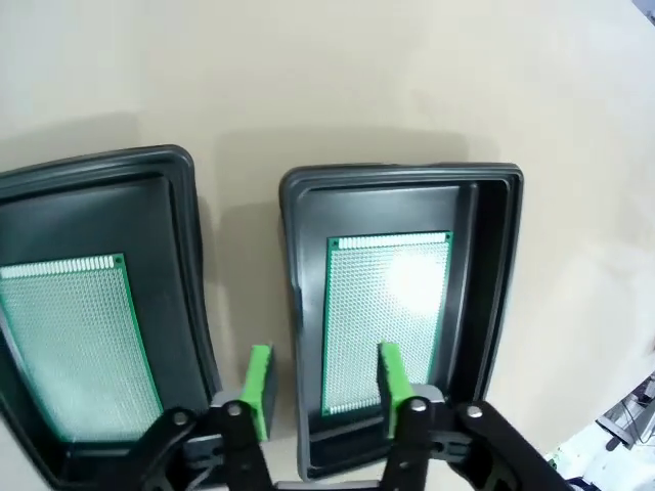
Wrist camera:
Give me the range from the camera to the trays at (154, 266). Maybe 16.2 cm.
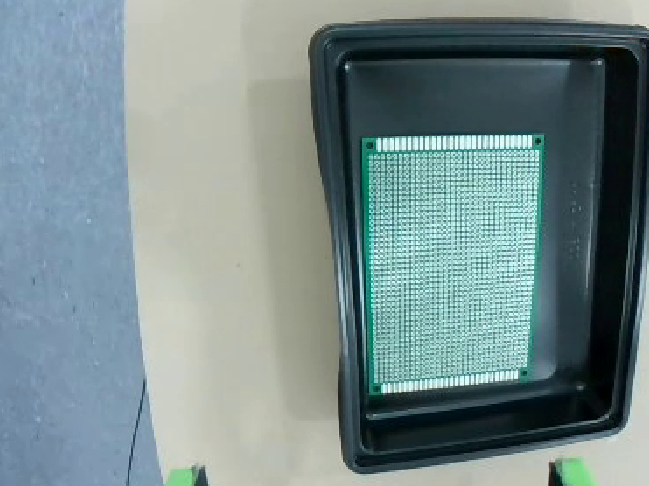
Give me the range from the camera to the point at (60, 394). Maybe 122.6 cm.
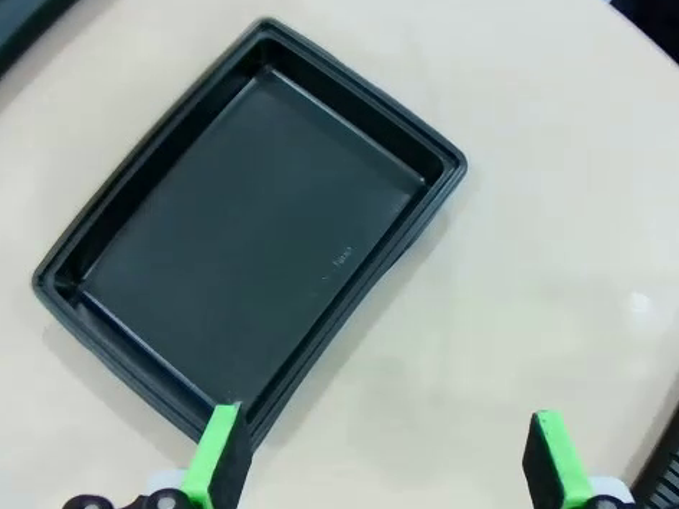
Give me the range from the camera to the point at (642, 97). Maybe 30.7 cm.
